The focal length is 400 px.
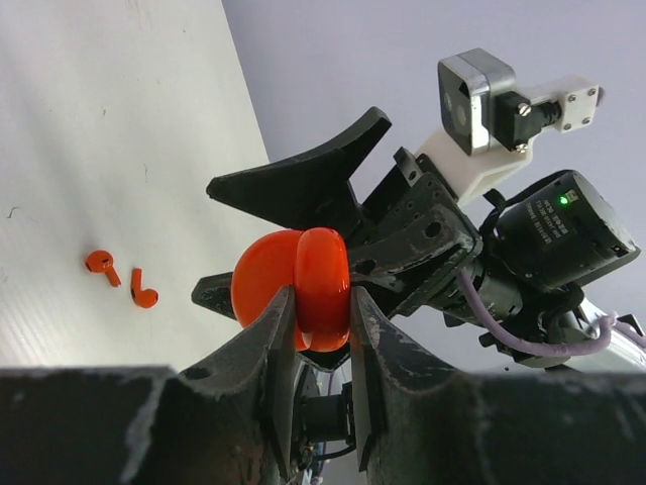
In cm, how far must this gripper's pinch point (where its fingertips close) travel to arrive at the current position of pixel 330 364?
6.6

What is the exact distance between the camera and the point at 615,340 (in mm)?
344

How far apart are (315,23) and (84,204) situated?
560 millimetres

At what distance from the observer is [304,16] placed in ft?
2.229

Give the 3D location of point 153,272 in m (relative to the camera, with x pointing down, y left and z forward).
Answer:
(0.026, 0.148, 0.330)

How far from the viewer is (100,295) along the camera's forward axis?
0.269 m

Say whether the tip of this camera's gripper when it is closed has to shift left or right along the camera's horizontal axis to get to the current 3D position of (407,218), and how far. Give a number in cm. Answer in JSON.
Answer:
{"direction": "right", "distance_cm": 4.3}

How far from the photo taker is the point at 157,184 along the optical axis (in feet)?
1.188

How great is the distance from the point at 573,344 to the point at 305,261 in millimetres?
232

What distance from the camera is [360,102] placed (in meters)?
0.715

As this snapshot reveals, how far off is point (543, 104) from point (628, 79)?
656 millimetres

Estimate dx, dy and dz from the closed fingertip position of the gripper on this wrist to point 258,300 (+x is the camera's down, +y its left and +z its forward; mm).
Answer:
(4, 25, 7)

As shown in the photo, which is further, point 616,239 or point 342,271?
point 616,239

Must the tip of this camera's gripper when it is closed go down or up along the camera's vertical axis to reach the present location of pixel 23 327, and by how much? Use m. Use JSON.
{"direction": "down", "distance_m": 0.028}

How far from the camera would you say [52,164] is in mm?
253

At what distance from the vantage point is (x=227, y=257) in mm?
469

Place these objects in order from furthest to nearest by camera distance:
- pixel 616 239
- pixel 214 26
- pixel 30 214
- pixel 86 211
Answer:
pixel 214 26
pixel 86 211
pixel 30 214
pixel 616 239

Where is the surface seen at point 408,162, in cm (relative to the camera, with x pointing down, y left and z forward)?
(-4.7, -4.6, 23.1)

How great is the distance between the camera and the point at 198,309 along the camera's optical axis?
384 millimetres

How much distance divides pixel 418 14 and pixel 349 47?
12.5 centimetres

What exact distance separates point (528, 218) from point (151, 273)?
0.286 m

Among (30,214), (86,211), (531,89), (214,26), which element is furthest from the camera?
(214,26)

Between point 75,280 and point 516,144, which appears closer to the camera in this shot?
point 516,144

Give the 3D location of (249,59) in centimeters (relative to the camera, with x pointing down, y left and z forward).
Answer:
(-33.2, 14.5, 71.2)

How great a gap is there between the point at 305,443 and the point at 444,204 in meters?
0.478

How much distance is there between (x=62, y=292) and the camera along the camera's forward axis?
0.240 m
